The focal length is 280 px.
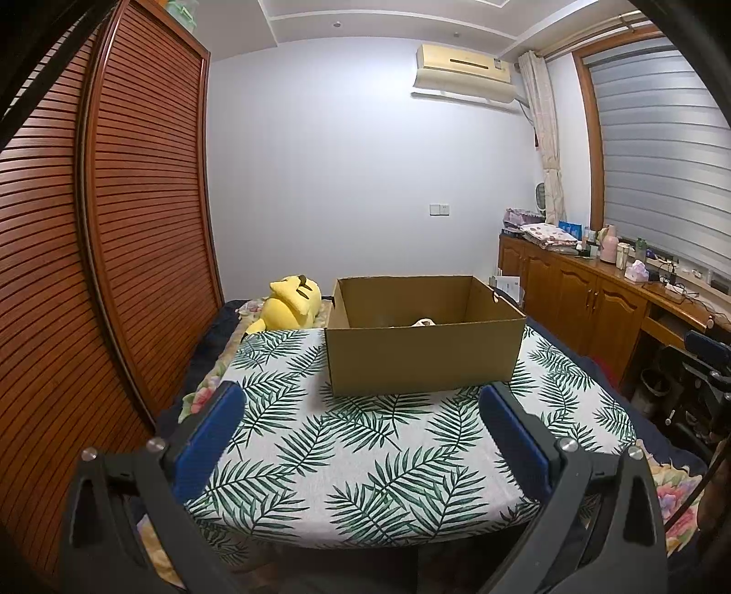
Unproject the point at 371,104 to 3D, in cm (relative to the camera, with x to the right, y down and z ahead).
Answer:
(7.2, -154.0, 177.3)

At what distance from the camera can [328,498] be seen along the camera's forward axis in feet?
0.826

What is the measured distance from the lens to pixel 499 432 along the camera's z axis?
3.47 inches

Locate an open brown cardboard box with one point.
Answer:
[423, 350]

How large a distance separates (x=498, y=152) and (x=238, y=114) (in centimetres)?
218.8

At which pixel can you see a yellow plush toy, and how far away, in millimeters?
[293,304], 1094 millimeters

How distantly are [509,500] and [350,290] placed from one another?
48.8 centimetres

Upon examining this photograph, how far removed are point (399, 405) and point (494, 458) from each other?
163 millimetres

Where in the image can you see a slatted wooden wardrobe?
[114, 220]

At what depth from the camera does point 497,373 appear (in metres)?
0.416

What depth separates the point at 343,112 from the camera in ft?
5.863

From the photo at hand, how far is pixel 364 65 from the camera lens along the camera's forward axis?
5.336ft

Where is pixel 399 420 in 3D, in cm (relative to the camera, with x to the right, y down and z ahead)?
(5.3, 16.5, 36.9)

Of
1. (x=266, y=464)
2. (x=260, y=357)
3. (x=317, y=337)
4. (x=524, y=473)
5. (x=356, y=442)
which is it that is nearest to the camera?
(x=524, y=473)

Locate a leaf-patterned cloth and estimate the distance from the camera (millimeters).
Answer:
(347, 448), 324 millimeters

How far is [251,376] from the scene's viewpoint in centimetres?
47.1

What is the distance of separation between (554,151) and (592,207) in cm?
55.8

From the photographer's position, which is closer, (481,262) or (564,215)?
(564,215)

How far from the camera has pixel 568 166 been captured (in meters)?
1.572

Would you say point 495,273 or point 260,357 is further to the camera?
point 495,273

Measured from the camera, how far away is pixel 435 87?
5.497 feet
